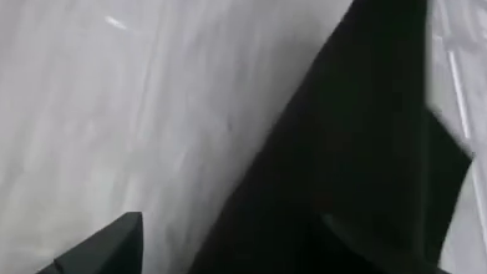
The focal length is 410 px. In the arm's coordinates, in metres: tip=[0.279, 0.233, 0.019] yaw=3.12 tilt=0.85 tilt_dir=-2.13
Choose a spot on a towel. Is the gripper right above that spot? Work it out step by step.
Towel: at (341, 157)
Spot straight below the gripper: (161, 245)
Offset right in the picture ≈ 0.039 m
Offset up in the picture ≈ 0.025 m
Picture right, in the arm's axes = (cos(yaw), sin(yaw)) = (cos(3.12), sin(3.12)) = (-1.000, 0.022)
Picture up, in the arm's axes = (-sin(yaw), cos(yaw)) = (-0.022, -1.000)
Move = offset right × picture right + offset up × picture up = 0.039 × (-1.000, 0.022) + 0.025 × (-0.022, -1.000) = (-0.040, -0.024) m
Goal = tip + move = (0.279, 0.233) + (-0.040, -0.024) = (0.239, 0.209) m
Length of the move = √((-0.040)² + (-0.024)²) = 0.047 m
Lined up (within 0.02 m)? 0.047 ≥ 0.02, so no
